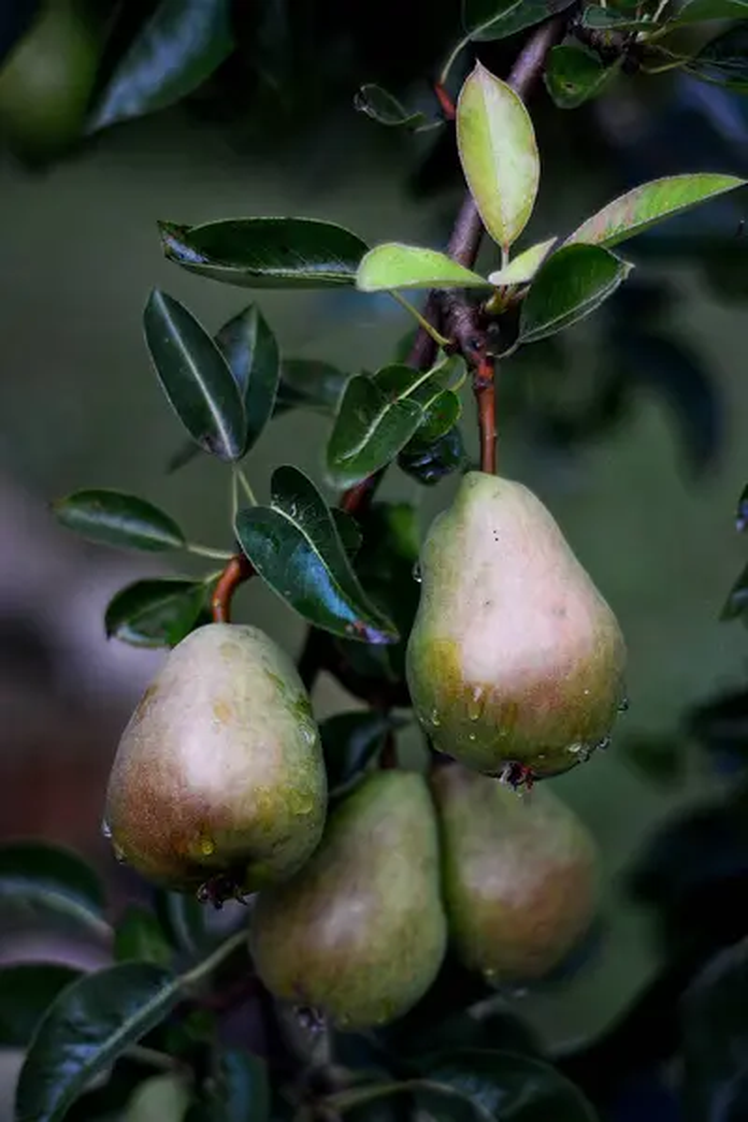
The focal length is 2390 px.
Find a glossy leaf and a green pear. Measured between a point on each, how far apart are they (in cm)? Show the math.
Glossy leaf: pixel (266, 251), depth ~ 70.1 cm
Green pear: pixel (511, 636), depth ~ 67.8 cm
Gap across the image ~ 13.2 cm
Depth gap = 70.1 - 67.8 = 2.3 cm
Distance = sqrt(gap across the image**2 + depth gap**2) = sqrt(13.2**2 + 2.3**2) = 13.4 cm
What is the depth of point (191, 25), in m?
0.896
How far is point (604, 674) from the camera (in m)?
0.685
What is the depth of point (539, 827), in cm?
83.0
